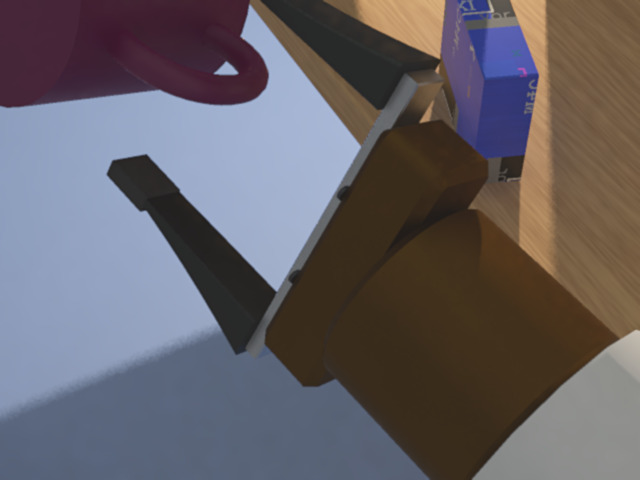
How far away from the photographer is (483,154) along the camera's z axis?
0.60 metres

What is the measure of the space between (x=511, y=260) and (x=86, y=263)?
122.4cm

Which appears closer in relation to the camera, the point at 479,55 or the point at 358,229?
the point at 358,229

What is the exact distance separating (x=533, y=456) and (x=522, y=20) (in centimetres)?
48.3

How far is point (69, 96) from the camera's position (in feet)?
1.24

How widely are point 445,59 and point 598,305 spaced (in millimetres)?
175

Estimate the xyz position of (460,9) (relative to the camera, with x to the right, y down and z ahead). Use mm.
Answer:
(74, -122, 602)

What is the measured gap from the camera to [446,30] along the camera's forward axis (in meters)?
0.64

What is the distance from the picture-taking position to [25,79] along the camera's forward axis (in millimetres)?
370

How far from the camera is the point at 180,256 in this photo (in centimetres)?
38.3

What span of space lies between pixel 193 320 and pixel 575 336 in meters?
1.15

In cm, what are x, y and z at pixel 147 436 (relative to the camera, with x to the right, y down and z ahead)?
(-19.8, 22.5, 130.8)

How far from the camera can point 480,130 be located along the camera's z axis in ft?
1.93

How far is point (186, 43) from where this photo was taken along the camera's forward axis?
1.283ft

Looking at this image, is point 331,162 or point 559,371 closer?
point 559,371

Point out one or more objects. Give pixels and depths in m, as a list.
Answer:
- box (489, 82): 0.565 m

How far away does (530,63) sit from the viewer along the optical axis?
0.57 metres

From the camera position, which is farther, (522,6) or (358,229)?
(522,6)
